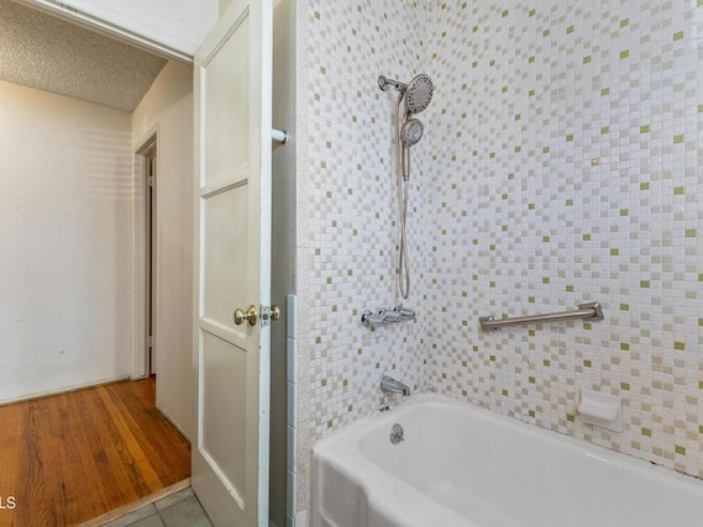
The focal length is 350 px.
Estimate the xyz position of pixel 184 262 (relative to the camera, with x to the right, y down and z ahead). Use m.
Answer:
(-1.04, -0.01, 2.21)

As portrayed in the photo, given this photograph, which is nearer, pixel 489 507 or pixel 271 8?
pixel 271 8

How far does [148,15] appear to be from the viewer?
139 centimetres

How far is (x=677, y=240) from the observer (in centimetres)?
105

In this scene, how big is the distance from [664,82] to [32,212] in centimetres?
394

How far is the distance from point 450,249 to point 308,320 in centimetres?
77

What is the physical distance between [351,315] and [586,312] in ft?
2.78

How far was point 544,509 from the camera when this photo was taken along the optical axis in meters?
1.24

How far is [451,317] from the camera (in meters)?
1.63

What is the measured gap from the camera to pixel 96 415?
252 centimetres

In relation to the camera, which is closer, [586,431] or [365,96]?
[586,431]

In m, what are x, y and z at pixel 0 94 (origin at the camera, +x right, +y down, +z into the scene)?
(-2.67, -1.29, 2.72)

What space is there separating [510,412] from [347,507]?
75 centimetres

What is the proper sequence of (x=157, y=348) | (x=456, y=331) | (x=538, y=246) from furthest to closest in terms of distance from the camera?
1. (x=157, y=348)
2. (x=456, y=331)
3. (x=538, y=246)

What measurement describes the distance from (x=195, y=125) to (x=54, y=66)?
6.06ft

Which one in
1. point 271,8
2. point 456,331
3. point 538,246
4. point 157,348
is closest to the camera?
point 271,8

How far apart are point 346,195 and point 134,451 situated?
1965 millimetres

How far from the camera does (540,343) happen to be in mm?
1346

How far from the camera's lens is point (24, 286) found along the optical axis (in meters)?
2.81

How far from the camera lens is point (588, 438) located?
123 cm

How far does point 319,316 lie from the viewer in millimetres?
1301

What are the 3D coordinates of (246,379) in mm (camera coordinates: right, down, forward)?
(-349, 388, 1175)

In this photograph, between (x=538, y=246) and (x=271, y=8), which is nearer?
(x=271, y=8)
